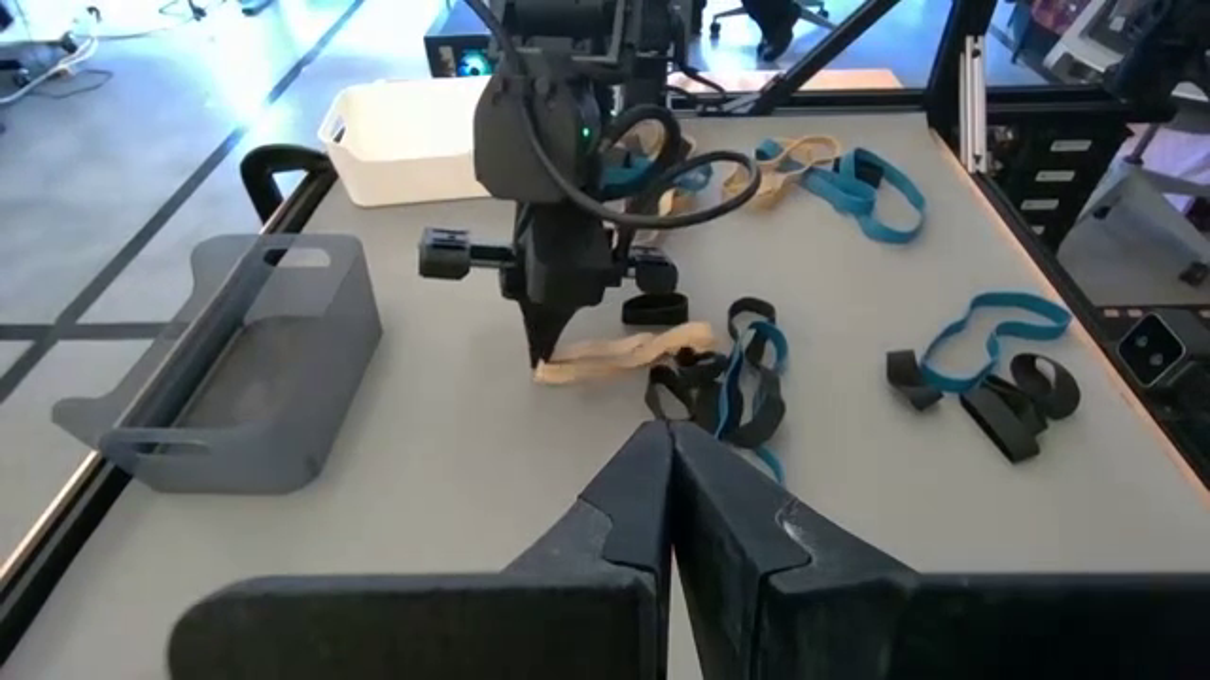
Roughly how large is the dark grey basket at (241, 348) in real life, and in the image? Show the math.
True span ≈ 21.0 cm
Opposite edges: (148, 482), (360, 245)
Apparent span = √((360 - 148)² + (482 - 245)²) = 318 px
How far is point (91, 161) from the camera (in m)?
2.592
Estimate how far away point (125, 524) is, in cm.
39.3
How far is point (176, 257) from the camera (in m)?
2.060
